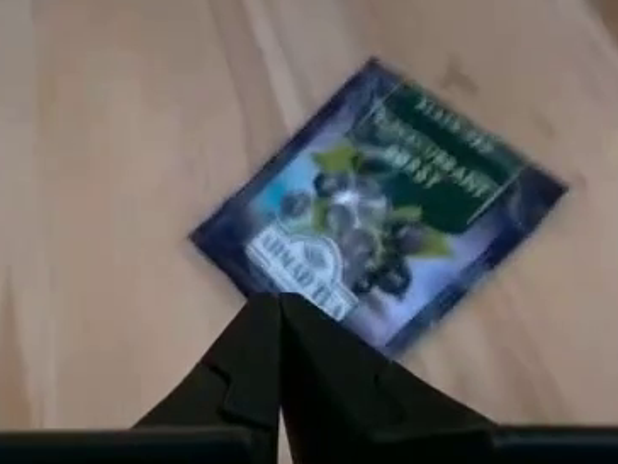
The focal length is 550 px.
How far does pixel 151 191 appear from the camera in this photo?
173 millimetres

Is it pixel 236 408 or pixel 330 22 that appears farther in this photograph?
pixel 330 22

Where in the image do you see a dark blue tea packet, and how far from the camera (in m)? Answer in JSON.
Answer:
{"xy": [379, 204], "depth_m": 0.151}

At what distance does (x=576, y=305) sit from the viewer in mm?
136

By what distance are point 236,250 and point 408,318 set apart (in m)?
0.050

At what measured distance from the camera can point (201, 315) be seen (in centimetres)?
15.5

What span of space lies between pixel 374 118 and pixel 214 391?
0.113 metres

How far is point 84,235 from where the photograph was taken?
17.3cm

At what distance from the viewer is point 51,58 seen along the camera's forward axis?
20.5 centimetres

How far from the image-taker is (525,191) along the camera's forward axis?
0.475 feet

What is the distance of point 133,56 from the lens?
0.638 ft

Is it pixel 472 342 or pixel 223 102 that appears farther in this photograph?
pixel 223 102

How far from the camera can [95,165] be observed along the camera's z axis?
18.2 centimetres

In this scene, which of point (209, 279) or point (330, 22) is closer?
point (209, 279)

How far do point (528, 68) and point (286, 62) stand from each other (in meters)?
0.070

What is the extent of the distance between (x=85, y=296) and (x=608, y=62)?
161 millimetres

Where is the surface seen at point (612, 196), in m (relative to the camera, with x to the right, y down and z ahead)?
(0.071, -0.009, 0.142)

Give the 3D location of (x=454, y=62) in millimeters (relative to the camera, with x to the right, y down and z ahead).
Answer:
(41, -49, 164)
